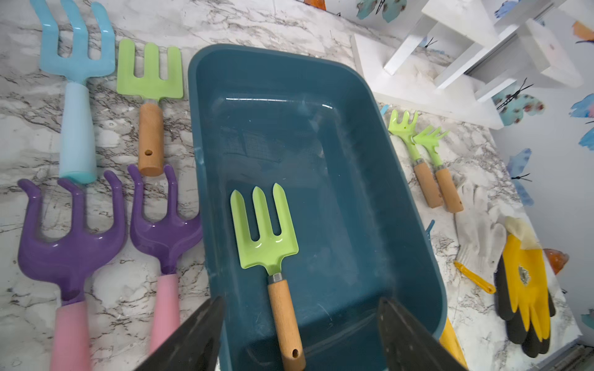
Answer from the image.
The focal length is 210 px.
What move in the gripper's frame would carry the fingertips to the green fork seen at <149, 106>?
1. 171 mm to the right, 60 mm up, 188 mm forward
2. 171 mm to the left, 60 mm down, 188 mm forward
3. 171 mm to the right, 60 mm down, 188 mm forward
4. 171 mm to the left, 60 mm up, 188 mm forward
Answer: 4. 171 mm to the left, 60 mm up, 188 mm forward
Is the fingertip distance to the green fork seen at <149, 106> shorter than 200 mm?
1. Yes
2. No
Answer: 2. No
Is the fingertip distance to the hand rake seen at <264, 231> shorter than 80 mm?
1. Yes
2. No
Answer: 2. No
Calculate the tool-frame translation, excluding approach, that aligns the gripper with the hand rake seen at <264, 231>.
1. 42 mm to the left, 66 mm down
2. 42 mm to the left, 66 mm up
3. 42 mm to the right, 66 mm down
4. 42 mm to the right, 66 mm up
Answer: 1. 42 mm to the left, 66 mm down
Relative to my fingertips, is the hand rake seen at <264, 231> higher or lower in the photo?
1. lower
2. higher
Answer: 2. higher
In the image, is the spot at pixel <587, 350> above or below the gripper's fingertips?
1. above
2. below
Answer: 2. below
